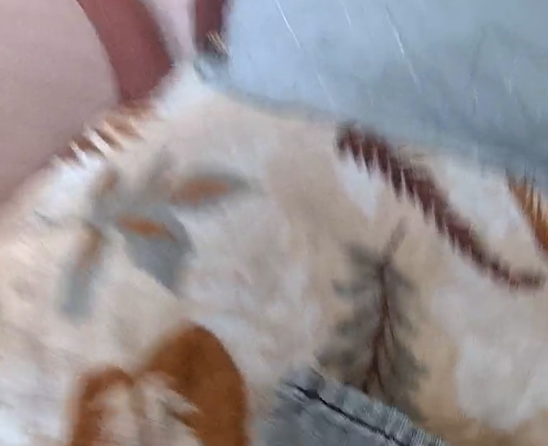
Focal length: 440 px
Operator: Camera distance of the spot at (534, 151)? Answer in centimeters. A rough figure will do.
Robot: 35 centimeters
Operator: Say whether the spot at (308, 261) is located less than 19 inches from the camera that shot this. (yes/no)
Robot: Yes
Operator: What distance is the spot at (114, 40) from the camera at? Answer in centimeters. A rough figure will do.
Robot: 41 centimeters
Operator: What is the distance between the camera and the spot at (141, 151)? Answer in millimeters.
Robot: 370 millimeters
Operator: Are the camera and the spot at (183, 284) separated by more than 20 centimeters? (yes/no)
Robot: Yes
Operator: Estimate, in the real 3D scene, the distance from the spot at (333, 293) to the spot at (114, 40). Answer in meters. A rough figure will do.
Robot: 0.34 meters
